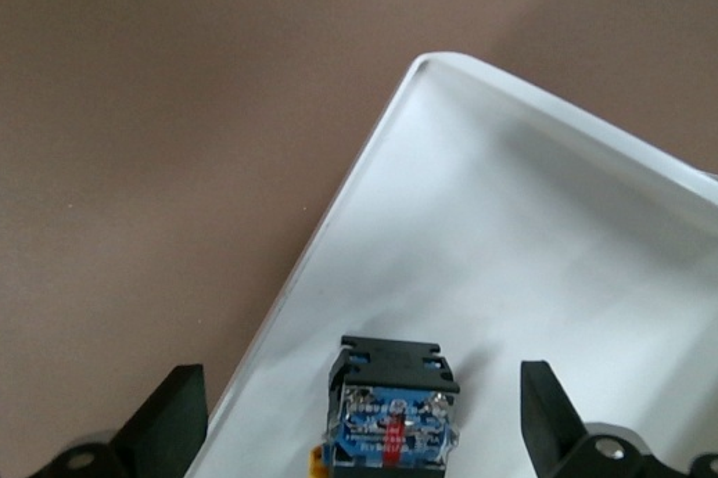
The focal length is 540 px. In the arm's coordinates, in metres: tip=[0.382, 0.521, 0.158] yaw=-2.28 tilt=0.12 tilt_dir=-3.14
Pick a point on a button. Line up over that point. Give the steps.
Button: at (391, 426)
Spot straight below the gripper: (363, 371)
Offset right in the image ~ 0.007 m
Offset up in the image ~ -0.005 m
Image right, in the arm's axes = (cos(yaw), sin(yaw)) = (cos(-2.28), sin(-2.28)) = (-0.651, -0.759)
Image up, in the arm's axes = (-sin(yaw), cos(yaw)) = (0.759, -0.651)
Move = offset right * image right + offset up * image up = 0.007 * (-0.651, -0.759) + (-0.005) * (0.759, -0.651) = (-0.008, -0.002) m
Target = tip + move = (0.382, 0.521) + (-0.008, -0.002) = (0.374, 0.519) m
Length of the move = sqrt((-0.008)**2 + (-0.002)**2) = 0.008 m
Lined up already (within 0.02 m)? 0.008 < 0.02, so yes
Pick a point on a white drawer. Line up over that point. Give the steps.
White drawer: at (605, 259)
Spot straight below the gripper: (363, 371)
Offset right in the image ~ 0.078 m
Offset up in the image ~ 0.030 m
Image right, in the arm's axes = (cos(yaw), sin(yaw)) = (cos(-2.28), sin(-2.28)) = (-0.651, -0.759)
Image up, in the arm's axes = (-sin(yaw), cos(yaw)) = (0.759, -0.651)
Move = offset right * image right + offset up * image up = 0.078 * (-0.651, -0.759) + 0.030 * (0.759, -0.651) = (-0.028, -0.079) m
Target = tip + move = (0.382, 0.521) + (-0.028, -0.079) = (0.354, 0.442) m
Length of the move = sqrt((-0.028)**2 + (-0.079)**2) = 0.084 m
Lined up already (within 0.02 m)? 0.084 >= 0.02, so no
